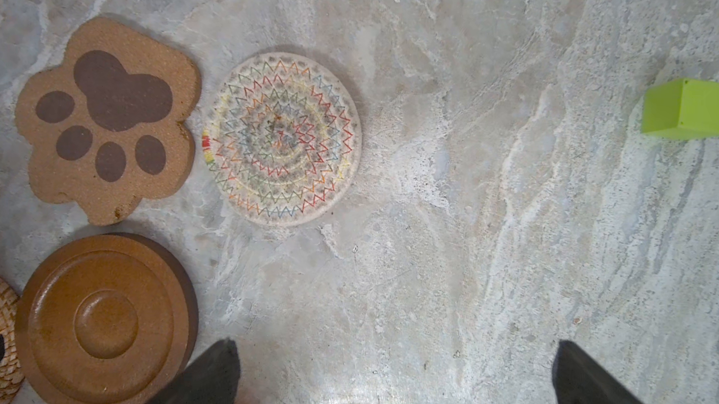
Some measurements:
In a horizontally flipped copy of this photo, which side of the green block at [687, 106] would the wooden disc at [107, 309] be on: right or left?
right
Were the photo reflected across its horizontal midline, where would the wooden disc end up, left or right?
left
Is the green block at [687, 106] in the direction the gripper goes when it moves left in the camera image?
no
